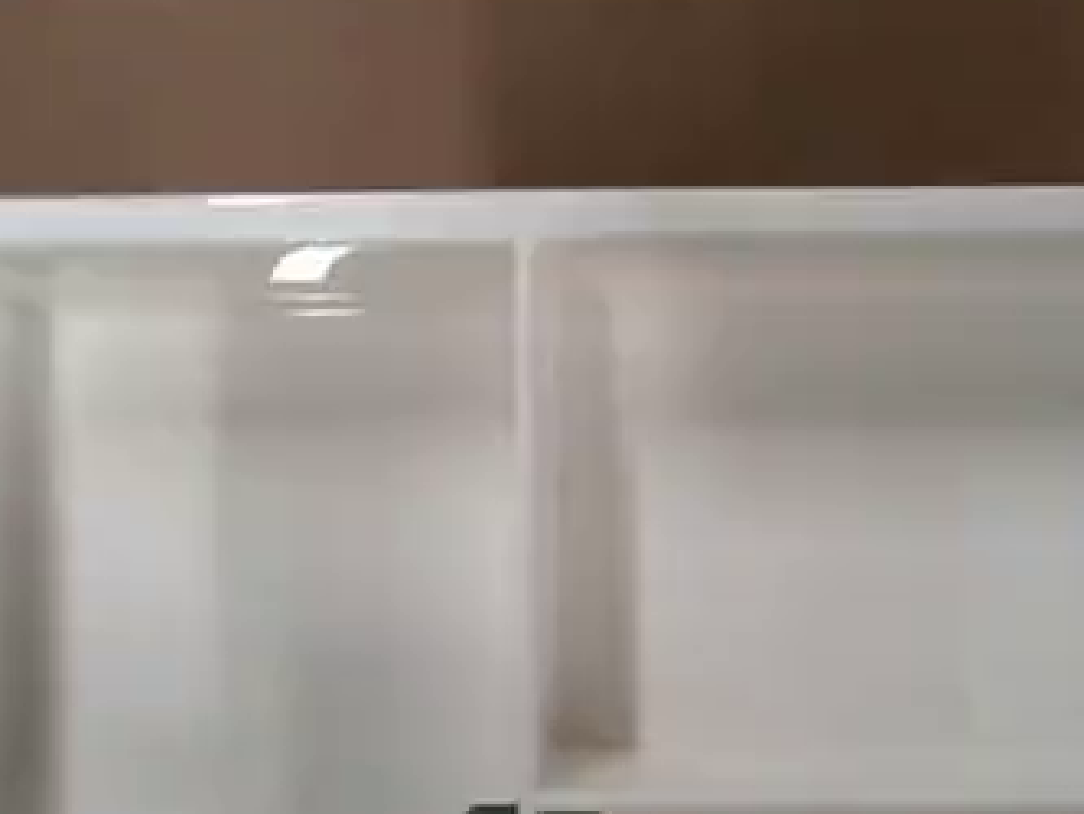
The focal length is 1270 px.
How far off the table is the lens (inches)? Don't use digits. Sixteen inches.
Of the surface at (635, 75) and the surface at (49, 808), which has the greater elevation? The surface at (49, 808).
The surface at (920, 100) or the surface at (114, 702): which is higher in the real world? The surface at (114, 702).
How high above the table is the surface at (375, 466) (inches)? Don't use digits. Nine inches.
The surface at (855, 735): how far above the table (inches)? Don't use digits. Eight inches.
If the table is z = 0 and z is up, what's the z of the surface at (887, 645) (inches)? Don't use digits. Eight inches.
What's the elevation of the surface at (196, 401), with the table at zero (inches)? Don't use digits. Eight inches.
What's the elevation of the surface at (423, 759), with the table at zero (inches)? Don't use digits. Nine inches.
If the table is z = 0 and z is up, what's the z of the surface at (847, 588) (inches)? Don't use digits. Eight inches.
